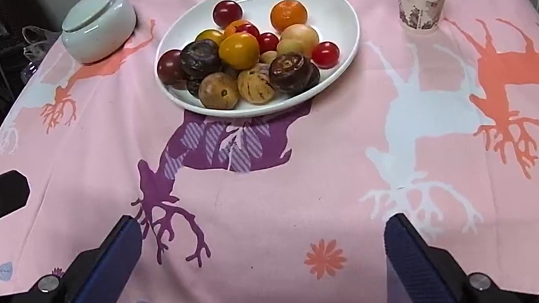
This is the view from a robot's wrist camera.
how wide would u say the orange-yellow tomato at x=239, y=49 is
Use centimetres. approx. 4.2 centimetres
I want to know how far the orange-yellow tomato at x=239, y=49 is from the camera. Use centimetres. approx. 30.0 centimetres
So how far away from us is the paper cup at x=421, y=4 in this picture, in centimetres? approx. 30.5 centimetres
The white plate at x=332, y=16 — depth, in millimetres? approx. 377 millimetres
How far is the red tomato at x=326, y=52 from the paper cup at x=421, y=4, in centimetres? approx. 13.2 centimetres
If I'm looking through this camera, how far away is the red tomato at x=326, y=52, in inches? approx. 12.6 inches
